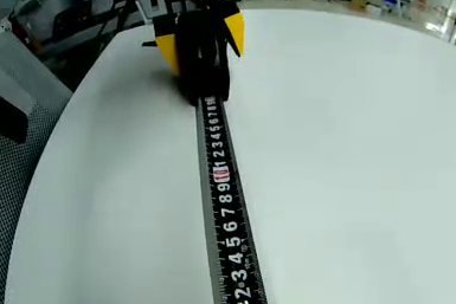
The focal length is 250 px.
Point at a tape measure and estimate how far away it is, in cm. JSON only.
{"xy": [232, 258], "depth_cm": 13.6}
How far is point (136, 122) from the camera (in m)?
0.215
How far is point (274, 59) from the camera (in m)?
0.278
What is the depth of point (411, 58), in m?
0.316
